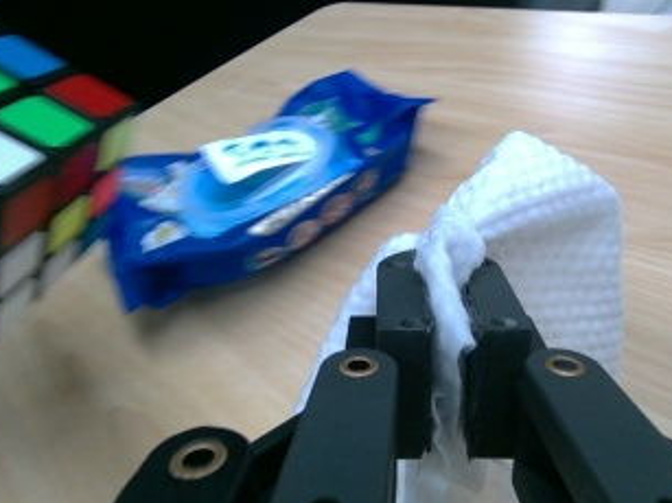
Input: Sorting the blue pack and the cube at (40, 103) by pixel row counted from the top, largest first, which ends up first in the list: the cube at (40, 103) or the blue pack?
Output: The blue pack
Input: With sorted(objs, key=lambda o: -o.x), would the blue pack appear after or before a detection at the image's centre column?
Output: After
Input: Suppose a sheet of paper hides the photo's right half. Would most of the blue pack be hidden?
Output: No
